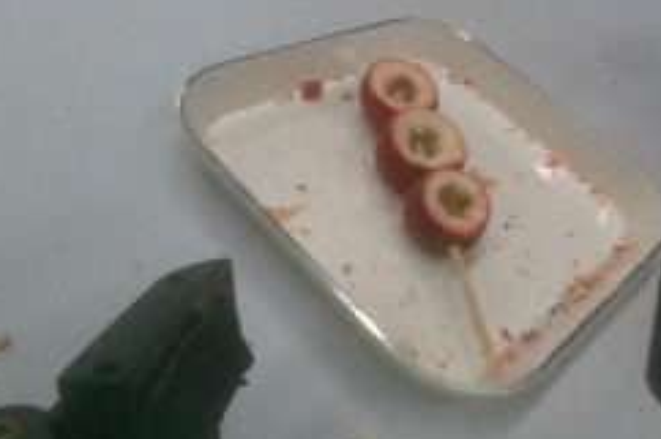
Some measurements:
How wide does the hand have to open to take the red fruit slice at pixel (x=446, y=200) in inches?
1.1 inches
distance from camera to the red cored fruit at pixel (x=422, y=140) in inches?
8.5 inches
